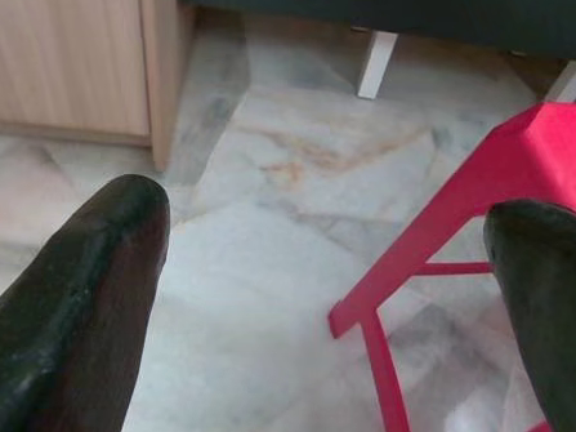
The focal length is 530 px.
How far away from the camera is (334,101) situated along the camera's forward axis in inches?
39.80

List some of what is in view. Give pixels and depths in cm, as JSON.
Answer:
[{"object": "marble floor", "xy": [249, 259], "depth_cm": 77.8}]

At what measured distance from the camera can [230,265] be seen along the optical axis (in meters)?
0.769

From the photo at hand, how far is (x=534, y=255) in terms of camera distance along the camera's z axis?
0.085m

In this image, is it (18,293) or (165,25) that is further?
(165,25)

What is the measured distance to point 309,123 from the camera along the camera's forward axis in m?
0.965

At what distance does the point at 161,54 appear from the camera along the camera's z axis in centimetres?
68.6

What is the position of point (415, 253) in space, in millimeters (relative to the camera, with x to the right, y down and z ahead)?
(127, 37, 523)

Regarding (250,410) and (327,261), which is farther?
(327,261)

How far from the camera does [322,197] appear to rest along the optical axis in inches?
34.17

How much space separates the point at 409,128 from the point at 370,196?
0.655ft

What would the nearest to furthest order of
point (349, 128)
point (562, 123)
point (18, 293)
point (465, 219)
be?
point (18, 293) → point (562, 123) → point (465, 219) → point (349, 128)

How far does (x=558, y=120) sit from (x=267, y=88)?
0.684 metres

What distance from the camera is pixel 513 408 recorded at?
2.320 ft

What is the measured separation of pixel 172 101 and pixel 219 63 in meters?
0.240

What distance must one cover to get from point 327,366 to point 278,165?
13.76 inches

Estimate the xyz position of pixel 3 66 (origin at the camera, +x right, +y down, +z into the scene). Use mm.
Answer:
(-369, -194, 667)

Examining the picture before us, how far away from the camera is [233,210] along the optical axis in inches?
32.49
